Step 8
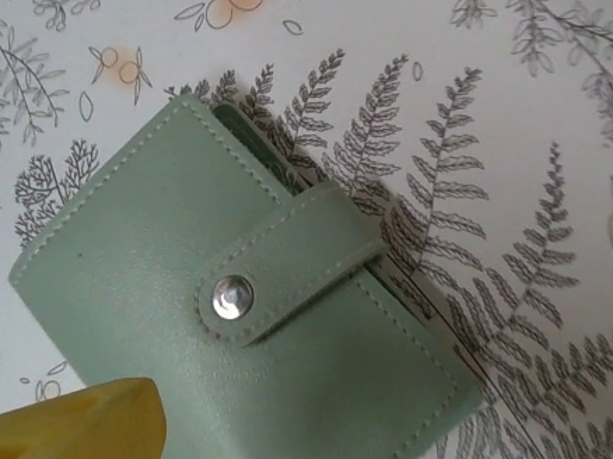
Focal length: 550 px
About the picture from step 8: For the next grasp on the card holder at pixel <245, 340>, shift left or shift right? Left
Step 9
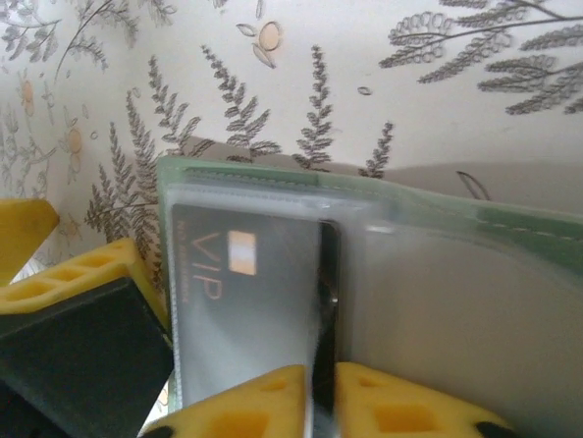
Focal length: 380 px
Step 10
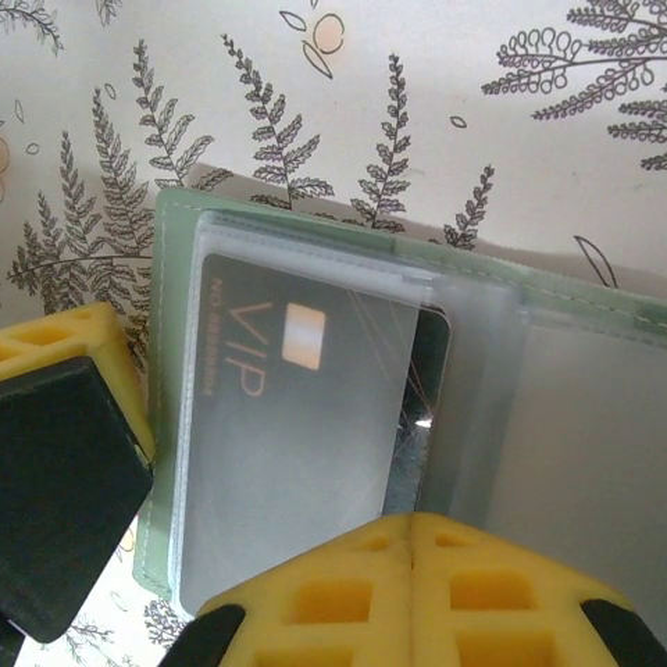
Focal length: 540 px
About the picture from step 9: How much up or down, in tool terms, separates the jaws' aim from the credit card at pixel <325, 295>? 1.9 cm up
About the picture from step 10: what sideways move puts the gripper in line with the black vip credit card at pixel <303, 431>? 2.1 cm to the left
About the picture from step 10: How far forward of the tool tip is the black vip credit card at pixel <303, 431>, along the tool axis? 2.1 cm
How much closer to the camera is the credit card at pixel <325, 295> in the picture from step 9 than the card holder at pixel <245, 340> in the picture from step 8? 2.9 cm
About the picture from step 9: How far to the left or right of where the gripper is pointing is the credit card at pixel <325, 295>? 0.1 cm to the right
